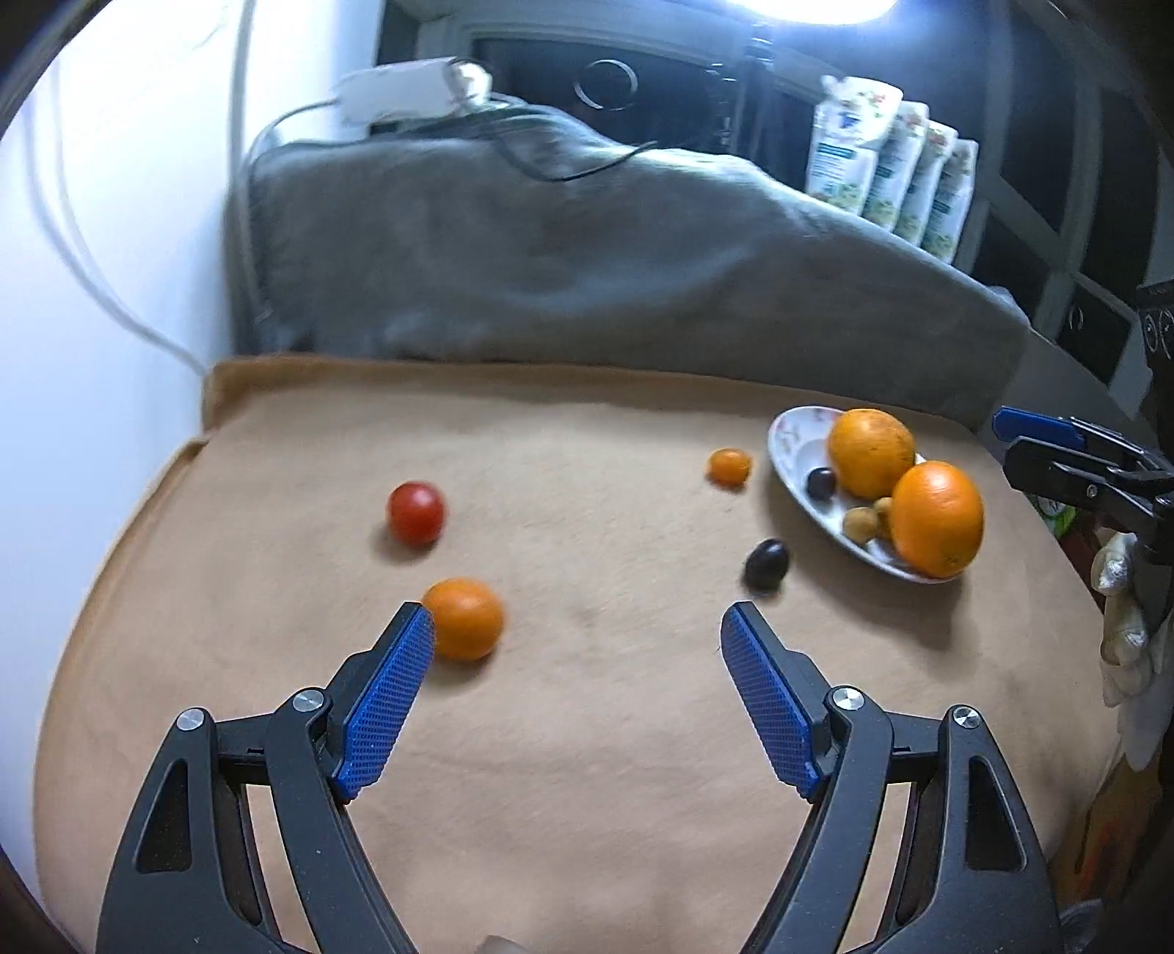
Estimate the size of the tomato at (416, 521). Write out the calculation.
True span ≈ 3.3 cm
Opposite edges: (416, 481), (416, 547)
Apparent span = 547 - 481 = 66 px
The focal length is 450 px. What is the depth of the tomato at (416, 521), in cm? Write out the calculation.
Distance = focal length × true span / apparent span = 450 × 3.3 / 66 = 22.5 cm
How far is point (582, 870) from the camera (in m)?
0.116
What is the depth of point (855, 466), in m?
0.267
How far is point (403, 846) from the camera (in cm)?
11.4
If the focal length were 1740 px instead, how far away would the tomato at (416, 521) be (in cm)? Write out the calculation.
Distance = focal length × true span / apparent span = 1740 × 3.3 / 66 = 87.0 cm
